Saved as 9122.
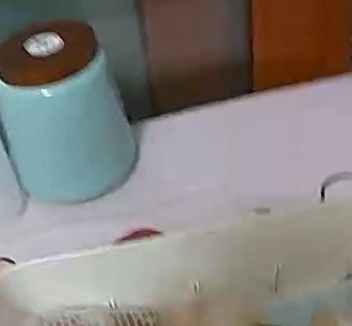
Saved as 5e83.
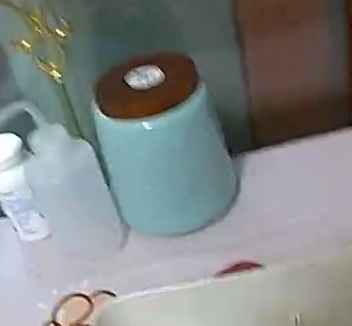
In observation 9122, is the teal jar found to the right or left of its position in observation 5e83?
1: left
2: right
1
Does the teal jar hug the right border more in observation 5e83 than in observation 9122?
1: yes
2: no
1
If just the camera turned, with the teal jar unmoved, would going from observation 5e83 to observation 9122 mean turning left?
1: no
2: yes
1
